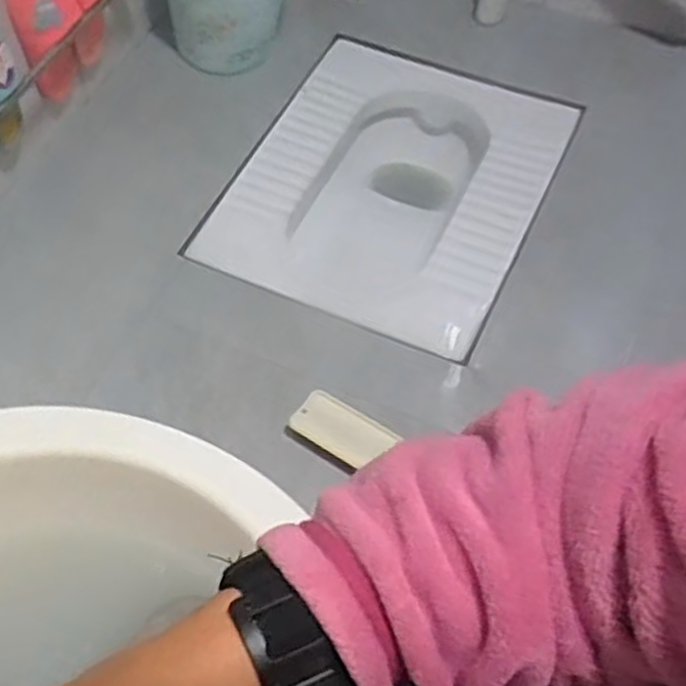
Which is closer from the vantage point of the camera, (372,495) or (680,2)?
(372,495)

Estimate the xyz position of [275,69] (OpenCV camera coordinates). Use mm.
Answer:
(-129, -481, 1492)

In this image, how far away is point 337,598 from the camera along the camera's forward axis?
0.294m

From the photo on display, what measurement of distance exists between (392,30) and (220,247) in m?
0.625

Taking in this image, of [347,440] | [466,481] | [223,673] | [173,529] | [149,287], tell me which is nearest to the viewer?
[223,673]

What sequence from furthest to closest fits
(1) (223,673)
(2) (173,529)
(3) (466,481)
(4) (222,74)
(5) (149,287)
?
(4) (222,74) > (5) (149,287) > (2) (173,529) > (3) (466,481) > (1) (223,673)

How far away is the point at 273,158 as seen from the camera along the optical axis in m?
1.300

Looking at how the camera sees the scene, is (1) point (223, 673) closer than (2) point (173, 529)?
Yes

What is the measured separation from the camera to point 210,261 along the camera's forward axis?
3.737ft

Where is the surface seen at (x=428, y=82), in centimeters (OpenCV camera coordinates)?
(13.2, -42.4, 142.4)

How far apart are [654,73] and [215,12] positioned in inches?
28.24

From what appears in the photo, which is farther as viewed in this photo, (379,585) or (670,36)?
(670,36)

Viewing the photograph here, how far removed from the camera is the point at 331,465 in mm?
940

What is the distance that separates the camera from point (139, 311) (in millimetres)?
1104

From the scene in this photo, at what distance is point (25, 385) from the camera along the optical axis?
1.015 meters

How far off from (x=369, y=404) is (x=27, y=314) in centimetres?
49.7

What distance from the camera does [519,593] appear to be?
0.299 m

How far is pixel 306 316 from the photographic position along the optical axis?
107.6cm

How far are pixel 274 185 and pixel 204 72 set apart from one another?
0.255 meters

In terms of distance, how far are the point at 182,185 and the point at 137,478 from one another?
673 millimetres

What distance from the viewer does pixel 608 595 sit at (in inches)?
11.53

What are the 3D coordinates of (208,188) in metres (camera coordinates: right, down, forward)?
(-0.218, -0.239, 1.278)

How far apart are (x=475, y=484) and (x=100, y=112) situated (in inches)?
43.44
